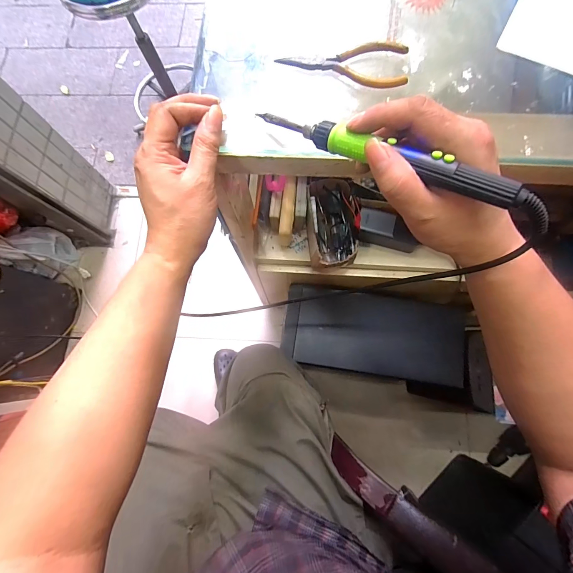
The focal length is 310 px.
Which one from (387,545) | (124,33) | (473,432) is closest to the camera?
(387,545)

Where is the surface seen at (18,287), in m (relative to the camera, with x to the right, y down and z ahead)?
(-0.775, 0.002, 0.885)

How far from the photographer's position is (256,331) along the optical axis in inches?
46.37

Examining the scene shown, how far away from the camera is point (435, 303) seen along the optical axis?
69.0 cm

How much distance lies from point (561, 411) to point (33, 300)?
1212mm

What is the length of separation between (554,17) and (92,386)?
548mm

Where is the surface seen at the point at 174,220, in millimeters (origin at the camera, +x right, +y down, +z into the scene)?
(-95, -56, 262)

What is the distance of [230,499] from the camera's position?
1.504 feet

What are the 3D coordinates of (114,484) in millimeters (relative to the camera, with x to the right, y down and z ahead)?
(-132, 152, 235)

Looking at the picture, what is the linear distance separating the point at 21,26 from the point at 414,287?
2.746 m

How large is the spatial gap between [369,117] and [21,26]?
2777 millimetres

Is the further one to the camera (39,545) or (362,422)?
(362,422)

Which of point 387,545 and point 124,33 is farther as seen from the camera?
point 124,33

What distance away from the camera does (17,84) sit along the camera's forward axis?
1700 mm

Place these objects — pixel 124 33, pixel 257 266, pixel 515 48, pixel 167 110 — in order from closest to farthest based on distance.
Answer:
pixel 167 110 < pixel 515 48 < pixel 257 266 < pixel 124 33

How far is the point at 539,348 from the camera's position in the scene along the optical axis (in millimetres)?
252

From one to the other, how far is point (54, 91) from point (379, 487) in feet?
7.555

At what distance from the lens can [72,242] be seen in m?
1.210

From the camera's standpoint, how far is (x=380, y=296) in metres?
0.725

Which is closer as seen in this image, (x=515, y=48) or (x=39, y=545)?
(x=39, y=545)

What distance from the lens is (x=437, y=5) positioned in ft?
1.375

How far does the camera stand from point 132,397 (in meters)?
0.245

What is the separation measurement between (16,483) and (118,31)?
2436mm
